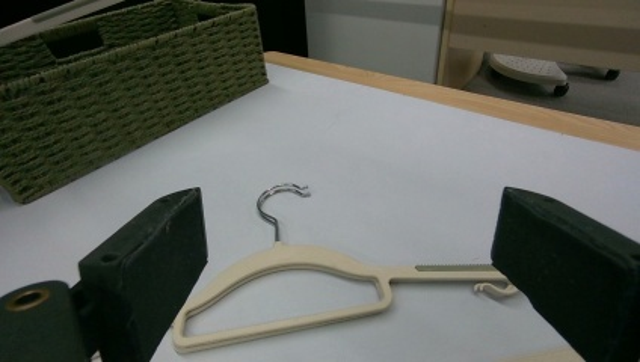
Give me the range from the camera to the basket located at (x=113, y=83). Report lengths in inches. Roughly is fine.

Roughly 15 inches.

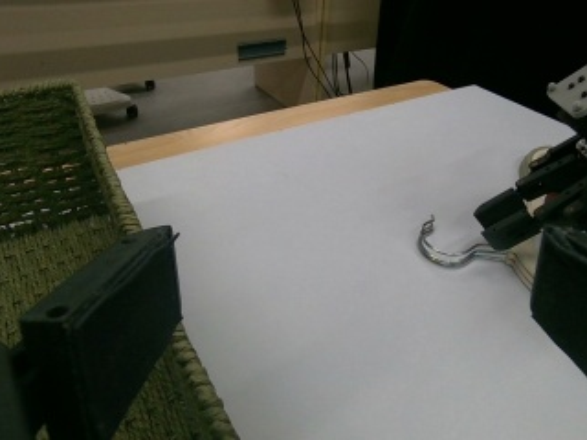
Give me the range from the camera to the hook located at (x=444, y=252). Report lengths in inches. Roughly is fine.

Roughly 14 inches.

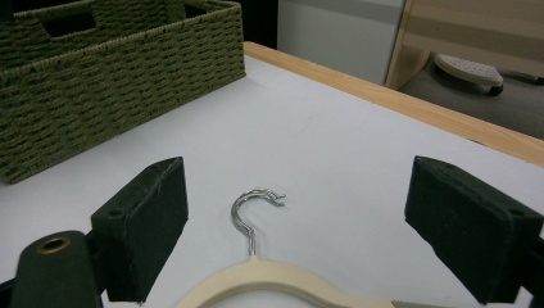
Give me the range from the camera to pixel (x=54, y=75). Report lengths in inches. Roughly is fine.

Roughly 12 inches.

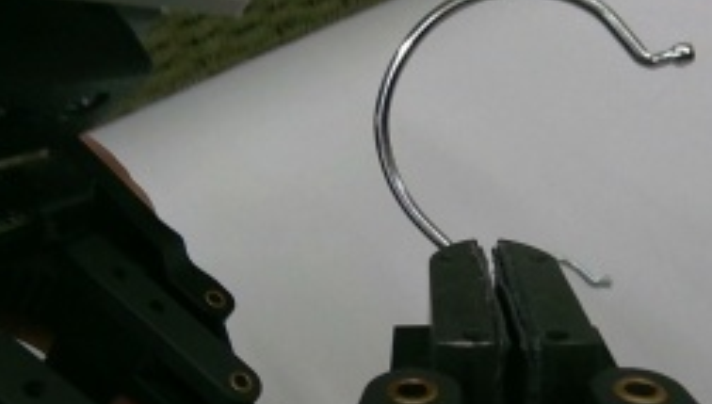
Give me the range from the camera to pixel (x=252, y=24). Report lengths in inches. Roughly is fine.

Roughly 15 inches.

